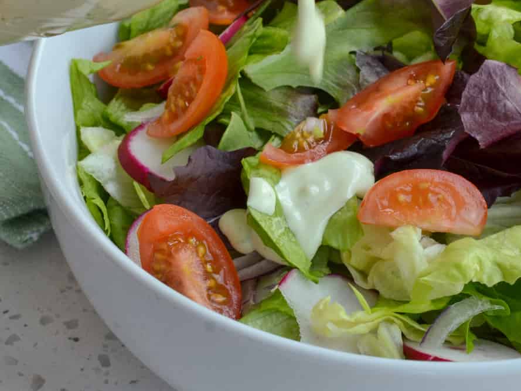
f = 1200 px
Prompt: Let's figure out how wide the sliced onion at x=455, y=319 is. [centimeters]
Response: 0.7 centimeters

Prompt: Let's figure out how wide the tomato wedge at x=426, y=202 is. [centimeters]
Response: 1.9 centimeters

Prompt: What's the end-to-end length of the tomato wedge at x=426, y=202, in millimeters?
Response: 39 millimeters

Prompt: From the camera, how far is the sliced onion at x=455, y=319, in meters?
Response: 0.363 meters

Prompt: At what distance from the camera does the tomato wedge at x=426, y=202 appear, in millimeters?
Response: 384 millimeters

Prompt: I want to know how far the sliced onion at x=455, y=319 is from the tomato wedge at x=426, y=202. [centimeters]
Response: 4.1 centimeters

